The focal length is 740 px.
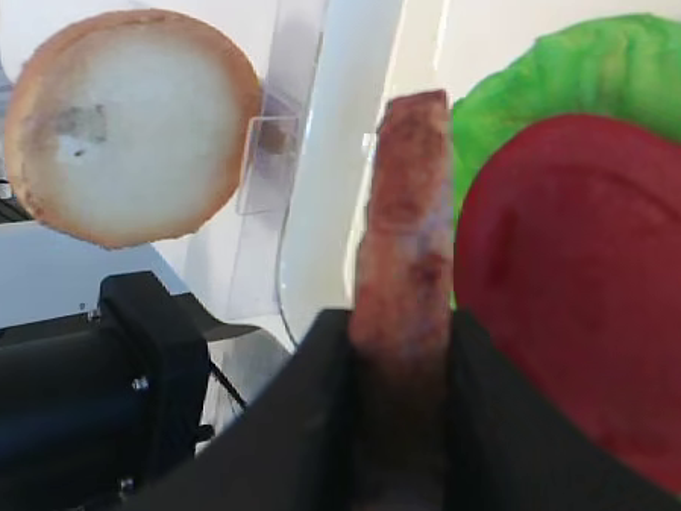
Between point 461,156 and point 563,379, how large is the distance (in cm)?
6.5

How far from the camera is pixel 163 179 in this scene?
0.29 metres

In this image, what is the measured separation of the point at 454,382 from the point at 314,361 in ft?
0.06

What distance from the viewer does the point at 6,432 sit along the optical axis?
398 millimetres

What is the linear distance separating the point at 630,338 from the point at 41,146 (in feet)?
0.67

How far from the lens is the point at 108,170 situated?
0.918 ft

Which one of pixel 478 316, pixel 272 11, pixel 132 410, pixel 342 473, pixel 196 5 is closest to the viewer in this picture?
pixel 342 473

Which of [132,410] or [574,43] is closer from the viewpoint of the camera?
[574,43]

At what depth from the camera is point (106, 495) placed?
45.9 centimetres

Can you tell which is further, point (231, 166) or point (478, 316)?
point (231, 166)

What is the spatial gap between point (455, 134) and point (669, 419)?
90mm

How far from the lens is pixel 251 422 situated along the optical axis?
8.5 cm

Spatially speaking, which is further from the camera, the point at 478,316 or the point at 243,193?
the point at 243,193

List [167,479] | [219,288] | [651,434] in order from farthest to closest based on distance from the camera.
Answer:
[219,288], [651,434], [167,479]

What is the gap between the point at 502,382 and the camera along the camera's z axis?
0.09 metres

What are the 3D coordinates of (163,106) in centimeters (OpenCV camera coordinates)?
(-6.6, -5.6, 28.0)

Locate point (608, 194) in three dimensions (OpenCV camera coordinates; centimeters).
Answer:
(5.8, -1.3, 15.6)

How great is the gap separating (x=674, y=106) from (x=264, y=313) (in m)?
0.20

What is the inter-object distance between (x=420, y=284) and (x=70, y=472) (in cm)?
37.9

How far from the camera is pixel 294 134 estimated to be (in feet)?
0.89

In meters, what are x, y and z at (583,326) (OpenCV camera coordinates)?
(0.055, 0.016, 0.166)

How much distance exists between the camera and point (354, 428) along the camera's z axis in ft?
0.35

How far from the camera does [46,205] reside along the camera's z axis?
0.899ft
